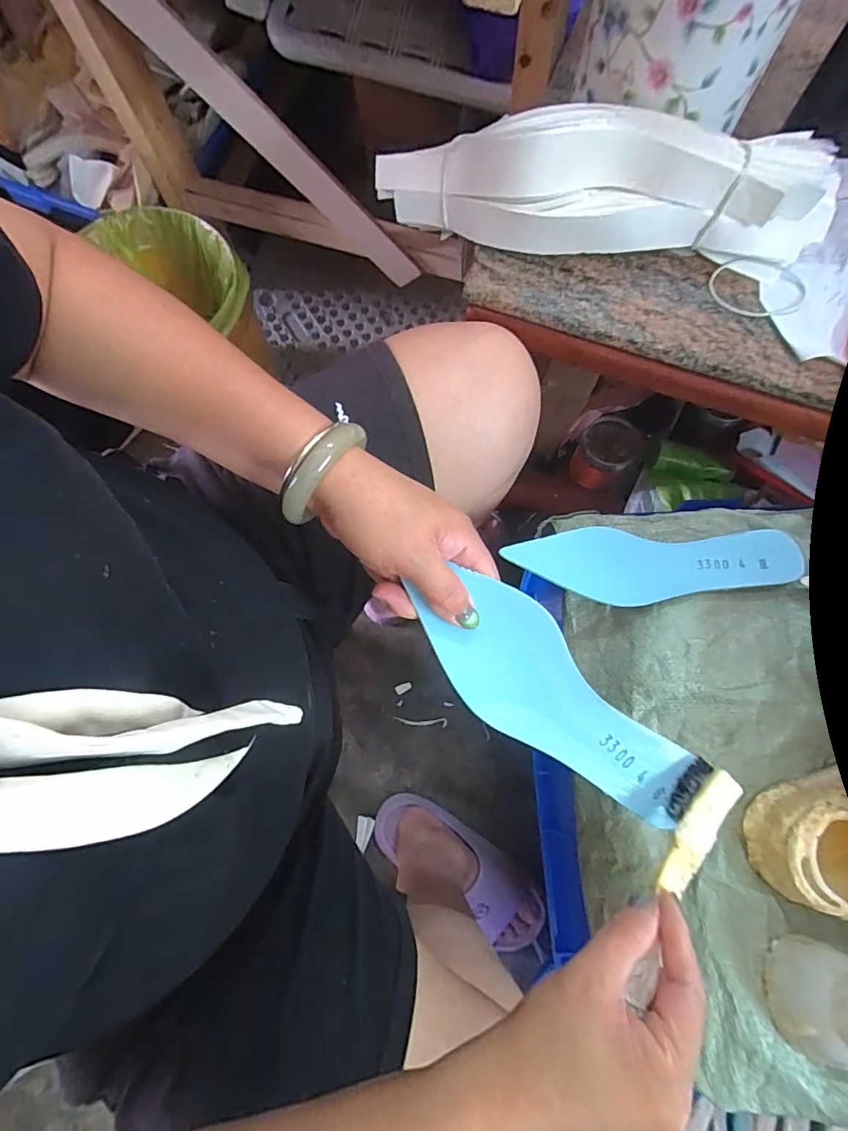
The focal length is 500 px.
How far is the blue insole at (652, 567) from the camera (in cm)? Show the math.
Opposite edges: (503, 558), (803, 558)
Actual size ~ 27.2 cm
Size in pixels = 803 - 503 = 300 px
Depth = focal length * actual size / size in pixels = 500 * 27.2 / 300 = 45.3 cm
